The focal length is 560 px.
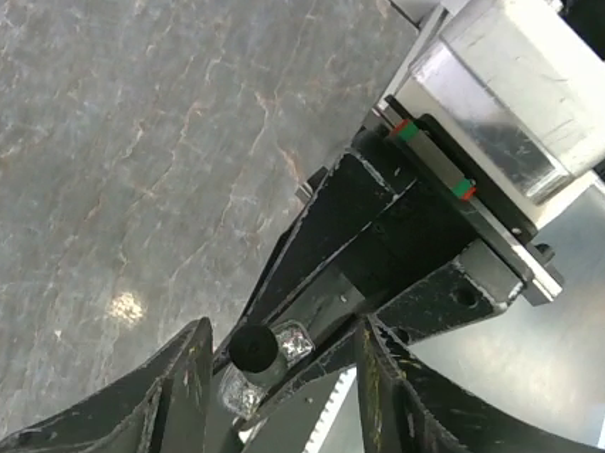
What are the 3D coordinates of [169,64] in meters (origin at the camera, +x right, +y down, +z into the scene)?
(-0.135, -0.163, 0.569)

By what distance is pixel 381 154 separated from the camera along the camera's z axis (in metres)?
0.162

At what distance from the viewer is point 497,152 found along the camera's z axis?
0.120 m

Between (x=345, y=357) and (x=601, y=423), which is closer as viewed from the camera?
(x=345, y=357)

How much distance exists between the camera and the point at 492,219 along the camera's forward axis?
16.4 cm

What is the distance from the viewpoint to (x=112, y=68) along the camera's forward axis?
1.773 feet

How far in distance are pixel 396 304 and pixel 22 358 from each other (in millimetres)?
372

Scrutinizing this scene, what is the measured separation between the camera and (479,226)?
162mm

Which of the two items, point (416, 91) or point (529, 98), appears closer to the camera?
point (529, 98)

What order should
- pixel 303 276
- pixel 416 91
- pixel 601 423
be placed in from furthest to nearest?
pixel 601 423, pixel 303 276, pixel 416 91

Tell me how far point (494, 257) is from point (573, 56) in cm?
6.6

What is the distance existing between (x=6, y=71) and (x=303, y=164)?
0.971 feet

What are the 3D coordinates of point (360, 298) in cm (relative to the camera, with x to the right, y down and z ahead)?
(2.2, 2.8, 21.5)

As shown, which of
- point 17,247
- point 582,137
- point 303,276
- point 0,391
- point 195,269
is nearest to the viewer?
point 582,137

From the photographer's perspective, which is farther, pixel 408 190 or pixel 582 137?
pixel 408 190

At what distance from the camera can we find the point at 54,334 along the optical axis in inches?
17.82

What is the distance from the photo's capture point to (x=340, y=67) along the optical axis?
666 mm

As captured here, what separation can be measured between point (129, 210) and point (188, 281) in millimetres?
84

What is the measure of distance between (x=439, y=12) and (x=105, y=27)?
44.6 cm

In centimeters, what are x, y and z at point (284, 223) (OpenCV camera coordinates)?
(-1.9, -0.2, 57.7)

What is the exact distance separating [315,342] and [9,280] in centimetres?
34.6

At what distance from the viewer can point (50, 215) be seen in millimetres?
478

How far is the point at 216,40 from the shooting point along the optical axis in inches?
23.68
